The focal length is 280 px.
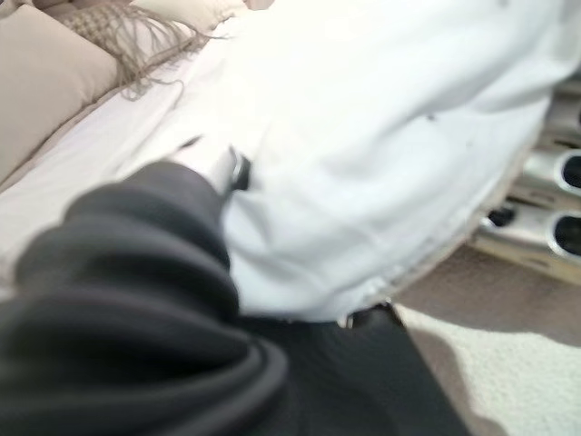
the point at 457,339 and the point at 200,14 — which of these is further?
the point at 200,14

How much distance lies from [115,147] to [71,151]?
0.105 metres

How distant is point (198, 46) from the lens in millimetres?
1120

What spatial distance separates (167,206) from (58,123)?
85.3cm

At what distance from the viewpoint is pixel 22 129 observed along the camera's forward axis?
65.5 cm

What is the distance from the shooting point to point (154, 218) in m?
0.062

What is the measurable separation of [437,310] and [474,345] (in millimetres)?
36

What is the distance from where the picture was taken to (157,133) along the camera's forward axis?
2.156ft

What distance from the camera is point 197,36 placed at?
3.750ft

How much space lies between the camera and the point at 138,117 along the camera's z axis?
28.58 inches

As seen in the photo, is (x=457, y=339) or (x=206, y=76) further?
(x=206, y=76)

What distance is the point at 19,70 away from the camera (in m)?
0.717

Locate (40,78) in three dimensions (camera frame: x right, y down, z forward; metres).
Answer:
(-0.580, -0.305, 0.733)

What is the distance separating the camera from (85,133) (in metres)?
0.703

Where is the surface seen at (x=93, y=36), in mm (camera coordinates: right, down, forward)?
(-557, -513, 916)

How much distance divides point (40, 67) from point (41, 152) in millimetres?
257

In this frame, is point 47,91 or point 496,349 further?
point 47,91
